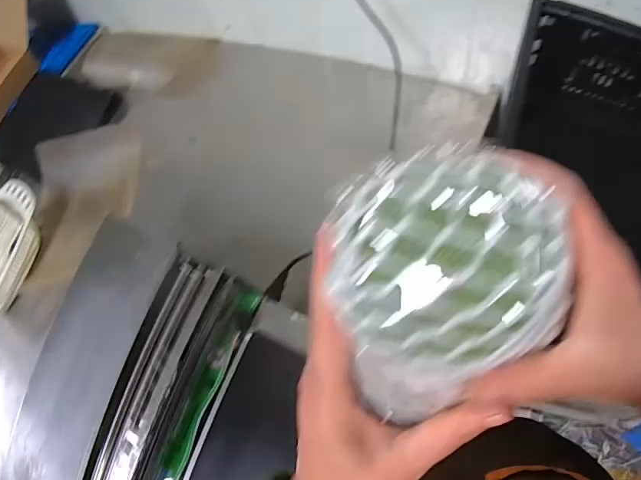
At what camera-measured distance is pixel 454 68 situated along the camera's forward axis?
32.69 inches

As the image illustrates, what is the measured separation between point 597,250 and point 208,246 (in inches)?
31.65

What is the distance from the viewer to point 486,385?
181 millimetres

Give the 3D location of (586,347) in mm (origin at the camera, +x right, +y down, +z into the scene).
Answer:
(122, 49, 188)

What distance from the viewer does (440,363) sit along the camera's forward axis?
0.178 meters

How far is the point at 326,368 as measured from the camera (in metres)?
0.224

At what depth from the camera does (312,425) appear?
0.766 ft

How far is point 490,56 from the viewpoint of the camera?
77.5cm

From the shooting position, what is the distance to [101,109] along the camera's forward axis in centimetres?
103.8

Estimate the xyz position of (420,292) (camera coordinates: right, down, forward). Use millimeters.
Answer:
(38, 20, 174)

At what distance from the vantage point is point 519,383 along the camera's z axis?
182mm

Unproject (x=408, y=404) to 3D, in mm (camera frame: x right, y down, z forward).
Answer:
(41, 80, 217)

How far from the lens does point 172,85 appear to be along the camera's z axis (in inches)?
38.62
